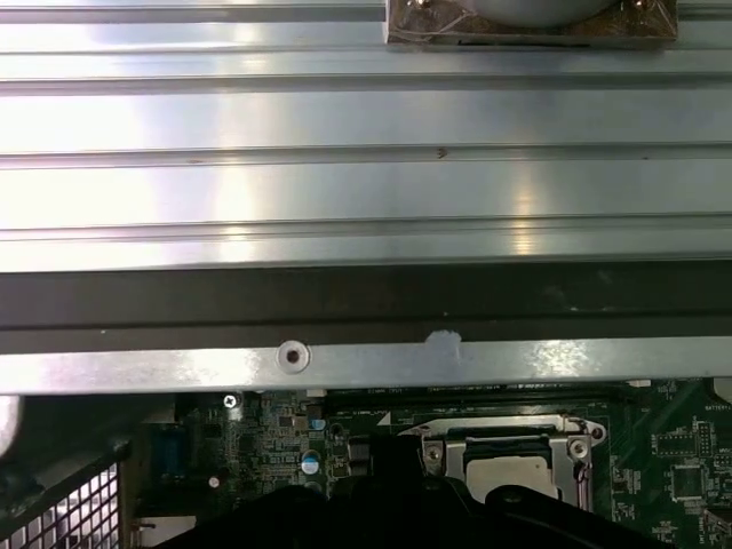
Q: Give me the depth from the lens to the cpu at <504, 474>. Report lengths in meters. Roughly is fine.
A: 0.21 meters
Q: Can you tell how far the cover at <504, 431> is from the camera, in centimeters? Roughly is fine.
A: 21 centimeters
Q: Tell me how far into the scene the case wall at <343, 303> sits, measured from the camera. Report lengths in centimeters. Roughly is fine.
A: 7 centimeters
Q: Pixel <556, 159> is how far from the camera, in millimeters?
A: 254 millimeters
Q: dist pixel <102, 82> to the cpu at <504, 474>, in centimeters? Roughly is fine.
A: 29 centimeters
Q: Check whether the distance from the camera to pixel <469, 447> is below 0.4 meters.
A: yep
